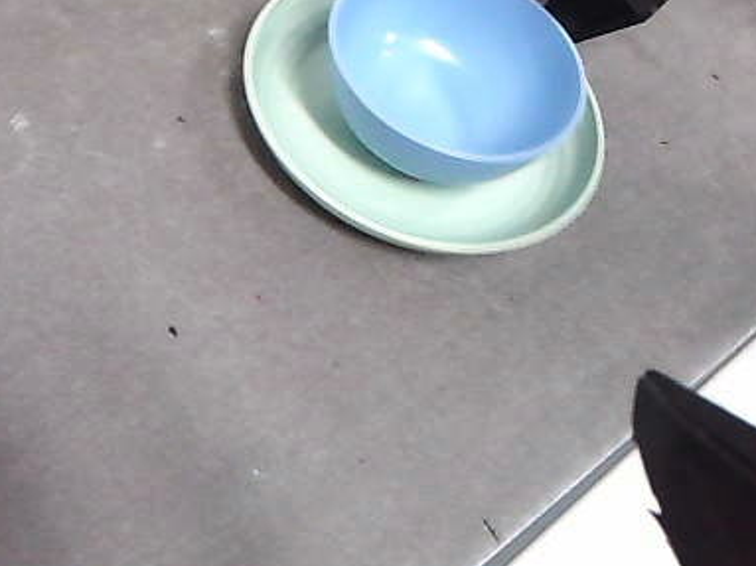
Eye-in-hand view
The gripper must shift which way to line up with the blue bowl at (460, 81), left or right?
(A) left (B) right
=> B
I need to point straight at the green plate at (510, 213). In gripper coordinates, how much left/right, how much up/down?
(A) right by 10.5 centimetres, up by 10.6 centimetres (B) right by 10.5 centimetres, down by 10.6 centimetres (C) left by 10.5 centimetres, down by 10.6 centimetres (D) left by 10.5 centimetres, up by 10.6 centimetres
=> B
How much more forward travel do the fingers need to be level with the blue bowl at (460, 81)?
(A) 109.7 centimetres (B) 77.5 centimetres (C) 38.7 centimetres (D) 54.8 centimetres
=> C
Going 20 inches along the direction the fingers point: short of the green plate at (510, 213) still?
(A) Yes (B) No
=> B
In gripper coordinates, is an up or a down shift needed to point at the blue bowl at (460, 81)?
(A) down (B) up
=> A
